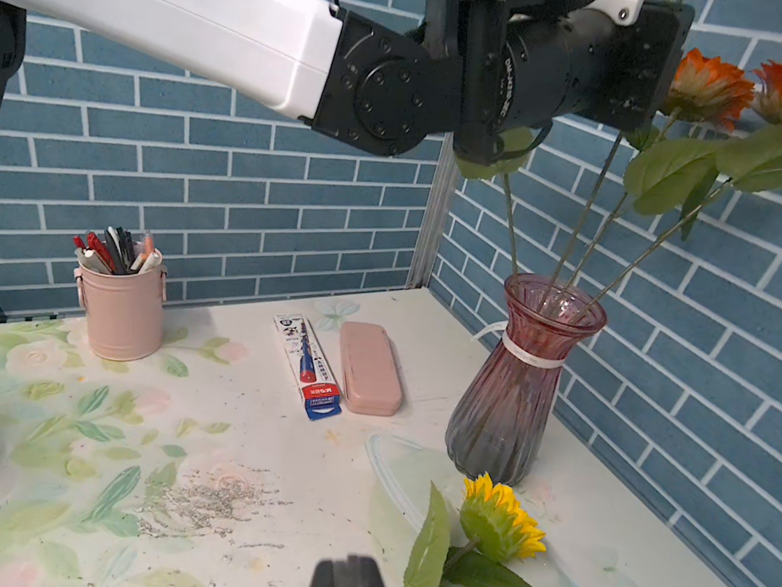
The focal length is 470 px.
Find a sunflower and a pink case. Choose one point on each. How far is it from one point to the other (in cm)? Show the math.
Sunflower: pixel (498, 525), depth ≈ 45.1 cm
Pink case: pixel (372, 388), depth ≈ 60.4 cm
Difference across the image ≈ 14.5 cm
Depth difference = 60.4 - 45.1 = 15.3 cm
Distance = sqrt(difference across the image^2 + depth difference^2) = sqrt(14.5^2 + 15.3^2) = 21.1 cm
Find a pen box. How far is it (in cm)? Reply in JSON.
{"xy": [307, 361], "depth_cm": 64.5}
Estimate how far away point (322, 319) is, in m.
0.768
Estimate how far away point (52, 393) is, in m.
0.538
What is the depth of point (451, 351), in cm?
76.7
